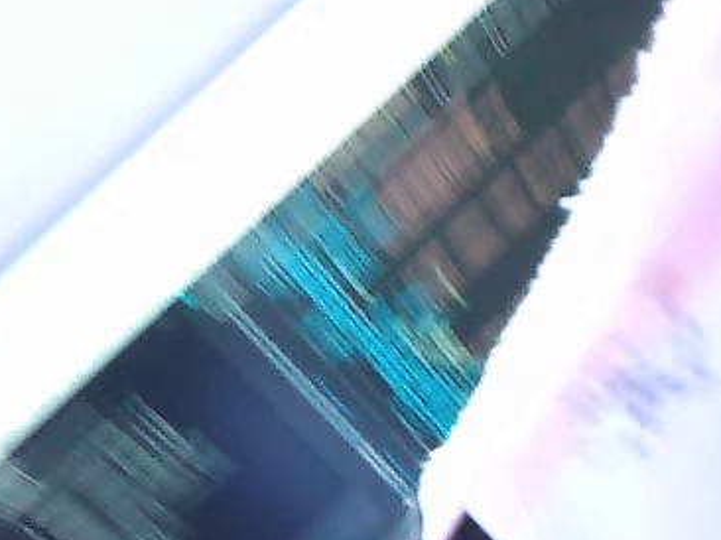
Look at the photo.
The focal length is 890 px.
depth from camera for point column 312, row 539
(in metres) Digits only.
0.305

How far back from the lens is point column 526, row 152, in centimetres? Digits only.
30.3

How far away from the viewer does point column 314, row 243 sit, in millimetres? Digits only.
286

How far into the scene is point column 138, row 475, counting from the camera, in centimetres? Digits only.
28.4

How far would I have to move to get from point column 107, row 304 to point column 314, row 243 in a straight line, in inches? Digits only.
2.6

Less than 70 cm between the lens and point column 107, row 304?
yes

